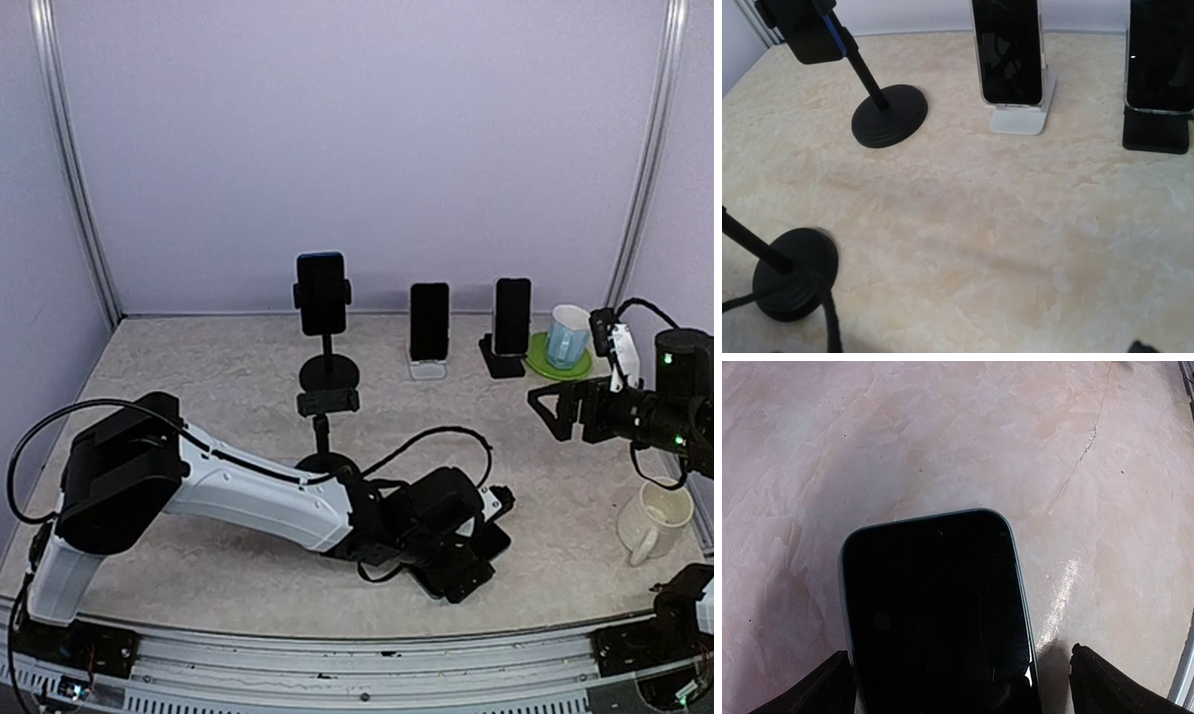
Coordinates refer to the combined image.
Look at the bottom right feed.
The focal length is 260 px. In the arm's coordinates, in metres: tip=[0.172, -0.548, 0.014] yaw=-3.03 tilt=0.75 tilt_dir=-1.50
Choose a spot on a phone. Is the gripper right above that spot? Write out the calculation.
Phone: at (935, 611)
Spot straight below the gripper: (962, 666)
Error right in the image ~ -0.009 m
Error up in the image ~ 0.023 m
Image right, in the arm's axes = (cos(yaw), sin(yaw)) = (cos(-3.03), sin(-3.03)) = (-0.994, -0.111)
Image up, in the arm's axes = (-sin(yaw), cos(yaw)) = (0.111, -0.994)
Move = error right * image right + error up * image up = -0.009 * (-0.994, -0.111) + 0.023 * (0.111, -0.994) = (0.011, -0.022) m
Goal = tip + move = (0.172, -0.548) + (0.011, -0.022) = (0.183, -0.570) m
Distance to move = sqrt(0.011**2 + (-0.022)**2) = 0.025 m
Lined up (within 0.02 m)? 0.025 >= 0.02, so no
